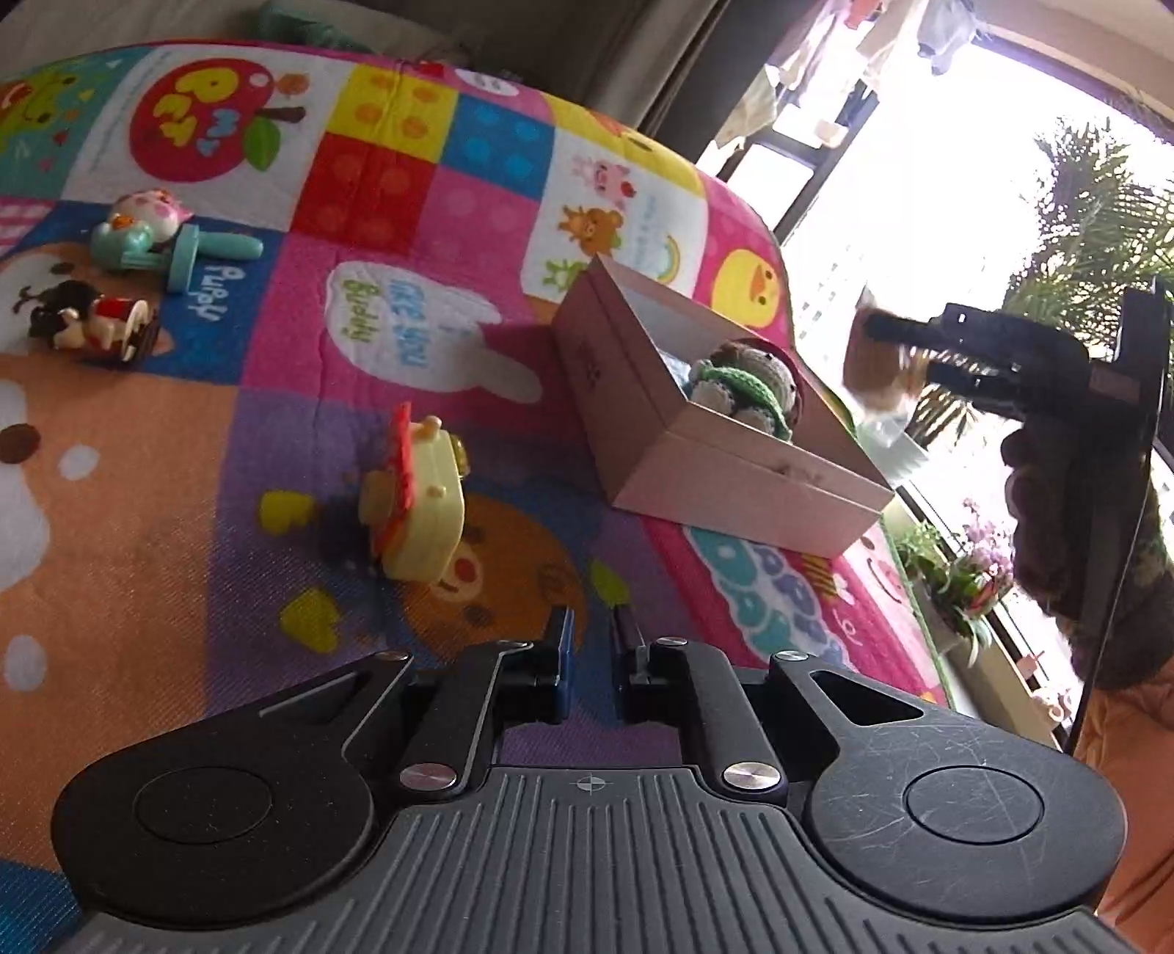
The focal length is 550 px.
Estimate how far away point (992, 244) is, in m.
1.681
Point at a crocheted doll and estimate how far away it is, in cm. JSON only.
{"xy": [749, 382], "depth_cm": 29.8}
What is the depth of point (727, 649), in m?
0.243
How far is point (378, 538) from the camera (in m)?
0.176
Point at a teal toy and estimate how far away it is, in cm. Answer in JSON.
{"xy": [158, 239], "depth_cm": 21.2}
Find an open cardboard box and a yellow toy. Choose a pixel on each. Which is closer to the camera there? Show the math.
Open cardboard box: pixel (723, 470), depth: about 27.5 cm
Yellow toy: pixel (419, 507), depth: about 16.1 cm
Depths: 16.1 < 27.5
Answer: yellow toy
